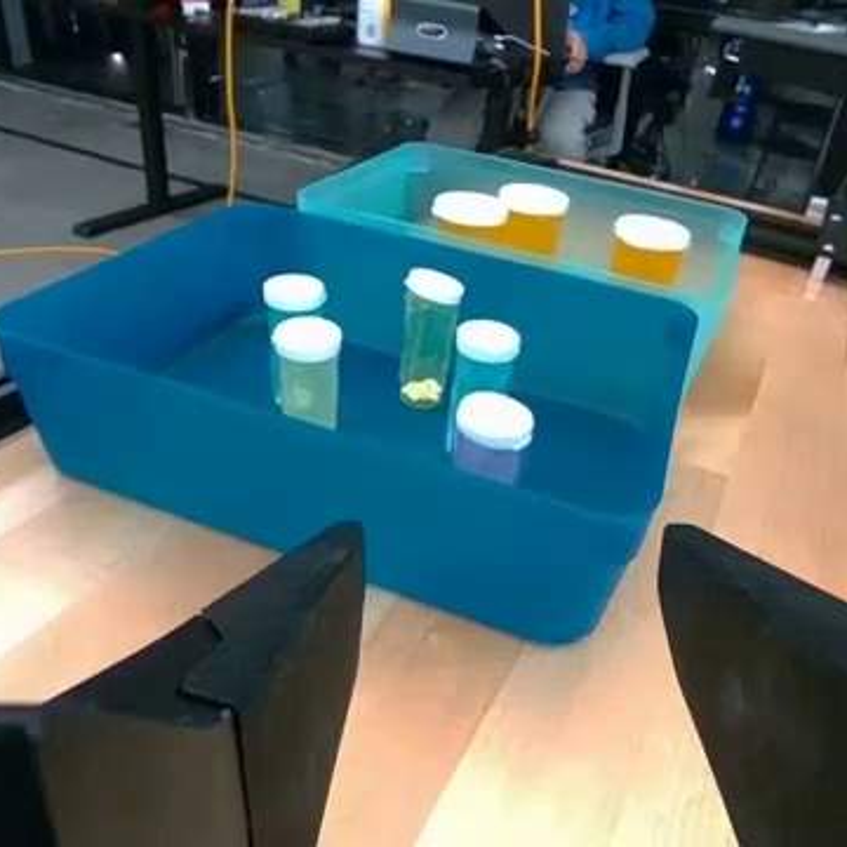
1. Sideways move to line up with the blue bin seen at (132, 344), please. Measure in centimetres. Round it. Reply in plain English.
16 cm left to line up with the blue bin seen at (132, 344).
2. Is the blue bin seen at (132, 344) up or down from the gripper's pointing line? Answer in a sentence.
To aim directly at the blue bin seen at (132, 344), the end effector must shift, in its own frame, down.
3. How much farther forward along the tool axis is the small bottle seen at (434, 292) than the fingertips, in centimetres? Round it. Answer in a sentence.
I'd say 26 cm.
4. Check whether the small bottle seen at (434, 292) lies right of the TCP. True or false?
false
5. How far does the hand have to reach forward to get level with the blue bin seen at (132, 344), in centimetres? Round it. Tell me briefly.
Approximately 25 cm.
